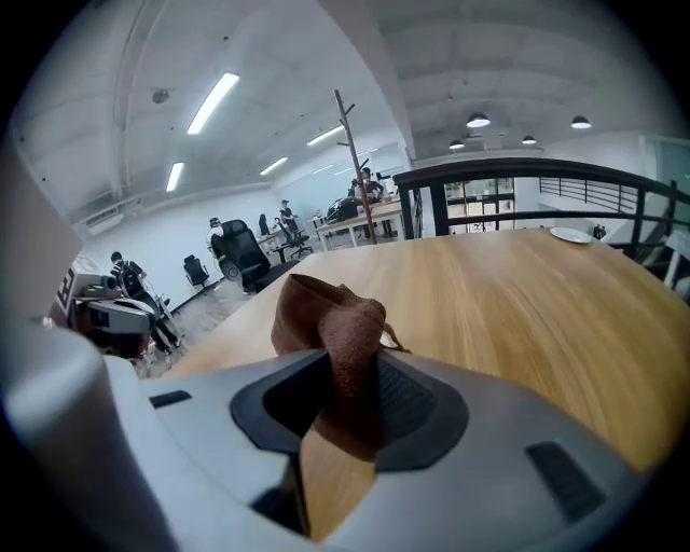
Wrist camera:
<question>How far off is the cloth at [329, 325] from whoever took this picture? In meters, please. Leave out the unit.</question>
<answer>0.10</answer>
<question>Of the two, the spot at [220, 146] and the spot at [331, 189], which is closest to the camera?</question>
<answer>spot at [220, 146]</answer>
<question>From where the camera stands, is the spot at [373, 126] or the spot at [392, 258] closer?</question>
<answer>spot at [392, 258]</answer>
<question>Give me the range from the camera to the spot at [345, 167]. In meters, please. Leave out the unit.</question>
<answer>4.56</answer>
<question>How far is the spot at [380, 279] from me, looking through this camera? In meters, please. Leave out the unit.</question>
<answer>0.39</answer>
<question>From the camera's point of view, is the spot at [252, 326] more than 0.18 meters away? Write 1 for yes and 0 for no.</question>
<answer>1</answer>
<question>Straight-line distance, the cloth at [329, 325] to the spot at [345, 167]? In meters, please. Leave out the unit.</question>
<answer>5.54</answer>
